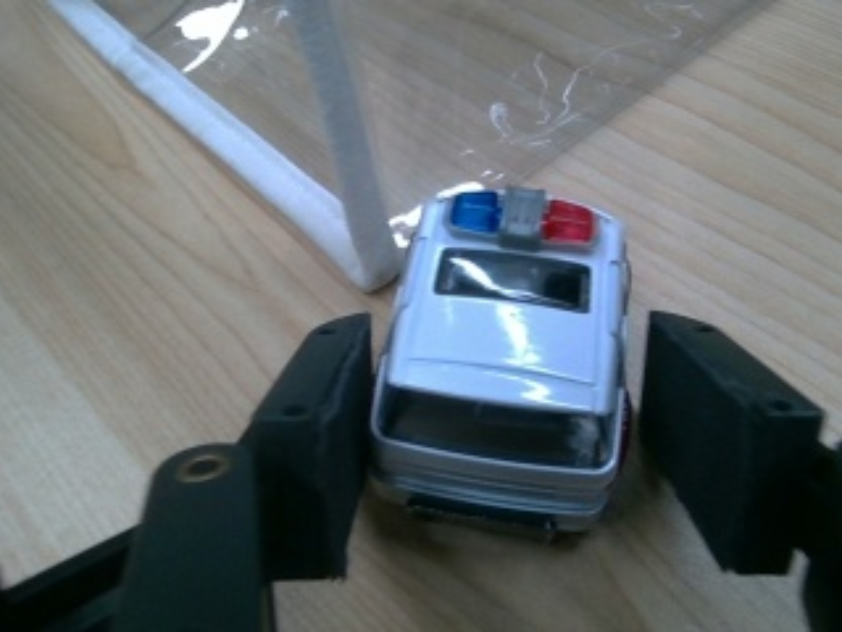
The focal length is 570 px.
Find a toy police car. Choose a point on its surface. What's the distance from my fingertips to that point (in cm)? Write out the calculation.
Where the fingertips would meet: at (507, 359), depth ≈ 11.2 cm
Toy police car: at (498, 422), depth ≈ 8.0 cm
Forward = object depth - fingertip depth = 8.0 - 11.2 = -3.2 cm
Right of the fingertips ≈ -0.4 cm
Down from the fingertips ≈ 0.6 cm
Straight-line distance = sqrt(forward^2 + right^2 + down^2) = sqrt((-3.2)^2 + (-0.4)^2 + 0.6^2) = 3.3 cm
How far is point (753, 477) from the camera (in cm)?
6.6
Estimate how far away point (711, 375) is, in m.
0.073
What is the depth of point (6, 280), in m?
0.125
